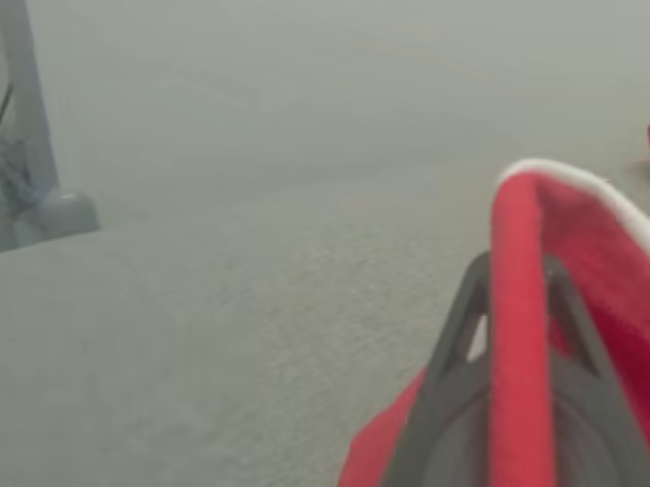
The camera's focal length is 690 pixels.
The depth of point <368, 18> is 652 millimetres.
The distance from the camera to point <10, 444> is 254 millimetres.
The distance from the camera to point <22, 202> is 637 millimetres.
Looking at point <145, 155> and point <105, 280>, the camera sits closer to point <105, 280>.
The segment joining point <145, 155> and point <39, 233> has a length of 102 millimetres.
The camera's distance to point <169, 182> comes out to 672 millimetres.
Measured point to point, point <10, 444> and point <22, 202> are 420 millimetres apart.
The direct distance between point <169, 182> and point <368, 18> works out to 232 millimetres.
